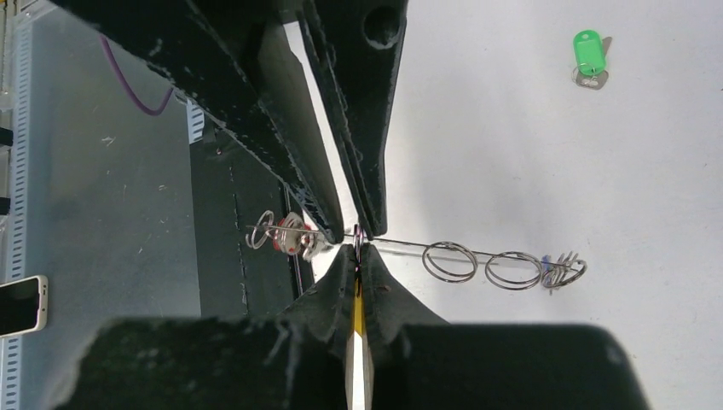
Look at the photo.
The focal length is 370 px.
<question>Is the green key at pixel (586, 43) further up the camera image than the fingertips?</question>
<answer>Yes.</answer>
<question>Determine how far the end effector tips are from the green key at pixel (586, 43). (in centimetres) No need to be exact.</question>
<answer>34 cm.</answer>
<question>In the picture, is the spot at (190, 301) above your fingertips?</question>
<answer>No.</answer>
